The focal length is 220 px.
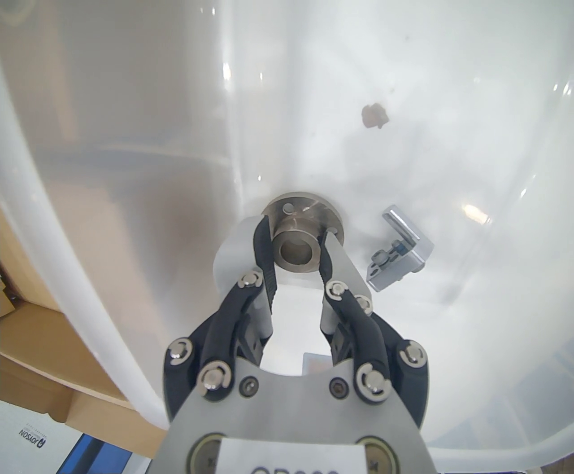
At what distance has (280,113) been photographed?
10.9 cm

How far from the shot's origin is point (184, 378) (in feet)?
0.217

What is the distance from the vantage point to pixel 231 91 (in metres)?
0.105

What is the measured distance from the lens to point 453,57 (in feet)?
0.290

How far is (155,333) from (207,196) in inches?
2.74

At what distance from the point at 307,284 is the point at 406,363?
0.099 meters

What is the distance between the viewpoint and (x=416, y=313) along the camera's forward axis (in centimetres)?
16.3

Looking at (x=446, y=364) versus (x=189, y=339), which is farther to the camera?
(x=446, y=364)

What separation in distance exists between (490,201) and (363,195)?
7.3 cm

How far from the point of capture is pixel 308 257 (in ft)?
0.430

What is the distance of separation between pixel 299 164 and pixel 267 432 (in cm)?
11.4

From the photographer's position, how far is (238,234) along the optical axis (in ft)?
0.371

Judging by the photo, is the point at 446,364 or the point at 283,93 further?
the point at 446,364

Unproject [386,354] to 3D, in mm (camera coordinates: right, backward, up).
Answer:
(34, -68, -37)

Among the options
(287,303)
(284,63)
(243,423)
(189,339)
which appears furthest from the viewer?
(287,303)

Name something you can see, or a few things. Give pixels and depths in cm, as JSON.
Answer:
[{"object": "flanged metal bushing", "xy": [310, 209], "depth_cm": 12.5}, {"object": "small brown scrap", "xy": [373, 116], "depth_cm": 10.5}]

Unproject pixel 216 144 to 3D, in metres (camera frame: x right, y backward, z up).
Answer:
(-0.034, -0.111, 0.049)

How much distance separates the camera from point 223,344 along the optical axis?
71mm
